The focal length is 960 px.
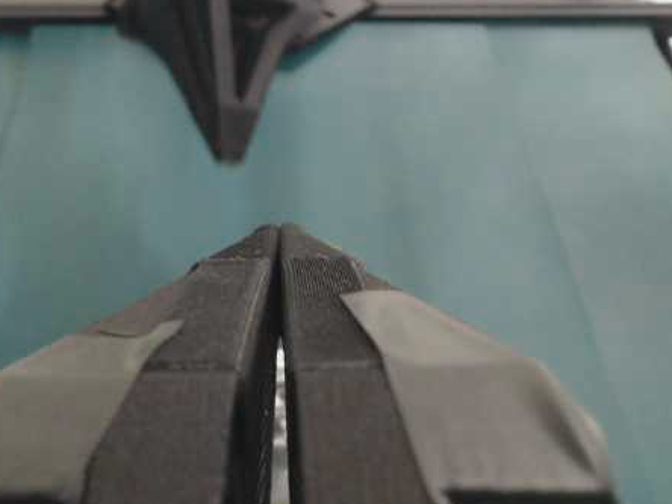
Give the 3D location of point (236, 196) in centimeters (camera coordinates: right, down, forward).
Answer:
(-5.9, -3.4, 57.5)

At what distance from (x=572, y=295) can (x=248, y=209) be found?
18.9cm

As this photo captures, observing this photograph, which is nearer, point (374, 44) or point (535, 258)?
point (535, 258)

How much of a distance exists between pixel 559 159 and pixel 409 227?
123 millimetres

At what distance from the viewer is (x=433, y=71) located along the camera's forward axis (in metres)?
0.685

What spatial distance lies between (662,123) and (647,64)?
0.245ft

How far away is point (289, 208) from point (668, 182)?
23.7 cm

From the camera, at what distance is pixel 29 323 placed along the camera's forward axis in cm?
49.3

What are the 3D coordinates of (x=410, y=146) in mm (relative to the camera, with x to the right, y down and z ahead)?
(48, -68, 619)

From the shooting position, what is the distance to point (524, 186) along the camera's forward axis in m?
0.592

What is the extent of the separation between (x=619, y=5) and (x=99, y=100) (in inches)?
16.00

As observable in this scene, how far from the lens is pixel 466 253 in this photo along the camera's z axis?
54.4 cm

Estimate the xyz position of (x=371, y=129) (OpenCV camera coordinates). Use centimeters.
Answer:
(2.3, -8.0, 63.1)

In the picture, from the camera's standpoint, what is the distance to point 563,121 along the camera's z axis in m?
0.646

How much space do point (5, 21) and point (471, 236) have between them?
402 millimetres

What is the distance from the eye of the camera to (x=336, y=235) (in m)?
0.552

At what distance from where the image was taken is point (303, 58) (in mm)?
694

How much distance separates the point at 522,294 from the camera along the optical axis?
20.55 inches

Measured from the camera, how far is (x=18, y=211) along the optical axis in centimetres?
55.8
